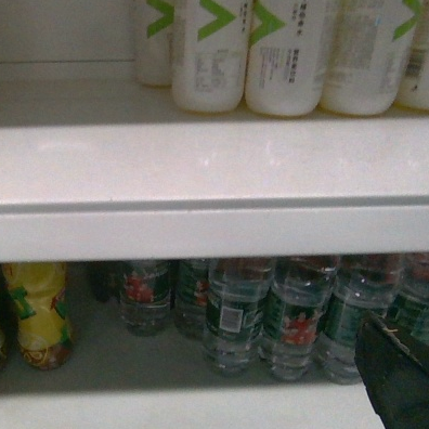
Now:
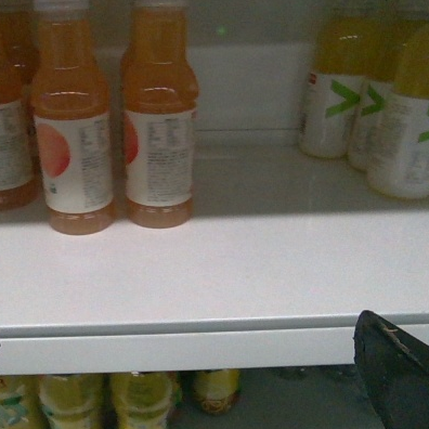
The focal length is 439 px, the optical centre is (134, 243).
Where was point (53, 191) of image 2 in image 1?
out of view
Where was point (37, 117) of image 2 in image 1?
out of view
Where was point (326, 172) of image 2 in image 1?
[146, 96]
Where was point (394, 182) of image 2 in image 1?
[186, 92]
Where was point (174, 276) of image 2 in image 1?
out of view
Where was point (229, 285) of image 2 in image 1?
out of view
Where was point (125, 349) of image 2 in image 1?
out of view
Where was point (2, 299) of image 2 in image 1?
out of view
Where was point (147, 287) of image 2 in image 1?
out of view
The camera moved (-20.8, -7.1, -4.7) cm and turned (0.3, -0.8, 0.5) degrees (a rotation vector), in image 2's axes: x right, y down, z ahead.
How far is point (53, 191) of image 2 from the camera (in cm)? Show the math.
In image 1: out of view, so can't triangulate
Depth ≈ 37.9 cm
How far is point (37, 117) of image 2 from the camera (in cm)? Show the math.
In image 1: out of view, so can't triangulate
Depth ≈ 35.7 cm
